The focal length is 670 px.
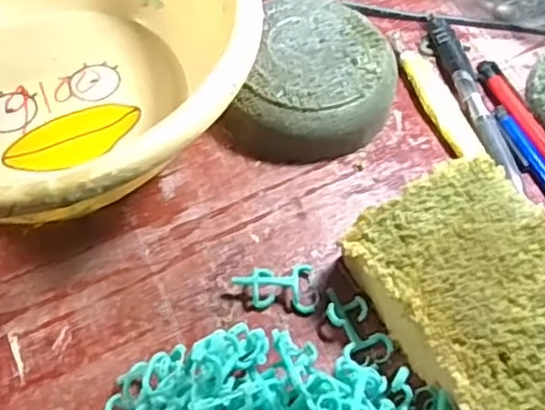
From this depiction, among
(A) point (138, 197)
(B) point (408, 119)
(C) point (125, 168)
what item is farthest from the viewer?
(B) point (408, 119)

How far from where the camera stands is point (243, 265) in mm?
336

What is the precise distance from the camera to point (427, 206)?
1.036 ft

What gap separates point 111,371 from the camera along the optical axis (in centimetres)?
30.7

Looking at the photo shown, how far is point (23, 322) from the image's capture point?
31.7 centimetres

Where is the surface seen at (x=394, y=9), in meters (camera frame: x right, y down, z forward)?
(0.084, -0.133, 0.443)

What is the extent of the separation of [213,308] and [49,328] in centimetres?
7.6

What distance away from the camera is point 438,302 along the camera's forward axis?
286 millimetres

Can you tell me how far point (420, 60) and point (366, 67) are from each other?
0.057 metres

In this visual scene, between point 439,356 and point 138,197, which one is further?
point 138,197

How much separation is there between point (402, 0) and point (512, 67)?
3.47 inches

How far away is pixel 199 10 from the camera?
38.7cm

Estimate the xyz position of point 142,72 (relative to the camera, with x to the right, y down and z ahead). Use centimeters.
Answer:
(-7.9, -8.0, 39.7)

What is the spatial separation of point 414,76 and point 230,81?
5.80 inches

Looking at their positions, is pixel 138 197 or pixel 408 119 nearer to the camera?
pixel 138 197

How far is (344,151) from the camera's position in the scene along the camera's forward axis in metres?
0.370

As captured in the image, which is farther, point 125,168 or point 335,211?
point 335,211

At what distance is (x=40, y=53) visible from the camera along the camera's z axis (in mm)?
400

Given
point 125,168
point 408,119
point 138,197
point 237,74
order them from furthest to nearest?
point 408,119, point 138,197, point 237,74, point 125,168

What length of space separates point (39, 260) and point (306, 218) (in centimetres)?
13.5

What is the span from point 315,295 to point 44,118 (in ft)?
0.600

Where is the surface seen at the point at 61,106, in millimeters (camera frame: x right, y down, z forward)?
(-121, -57, 380)

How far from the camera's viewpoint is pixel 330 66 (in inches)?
14.32
